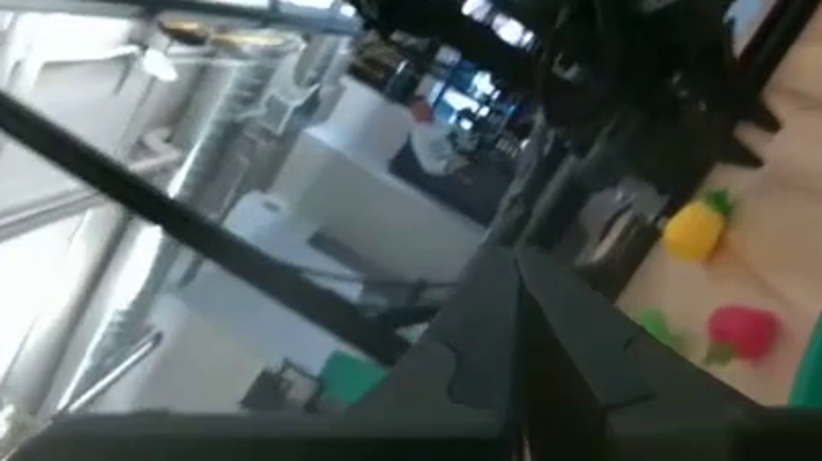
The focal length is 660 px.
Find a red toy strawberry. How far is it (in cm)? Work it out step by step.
Location: (743, 327)
Edge pixels: (708, 335), (778, 335)
Size in the image = 778 - 708 = 70 px
Physical size ≈ 4.5 cm
Depth = focal length * physical size / size in the image = 660 * 4.5 / 70 = 42.4 cm
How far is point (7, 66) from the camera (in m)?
2.681
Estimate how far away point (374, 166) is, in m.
4.546
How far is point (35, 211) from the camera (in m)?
3.516
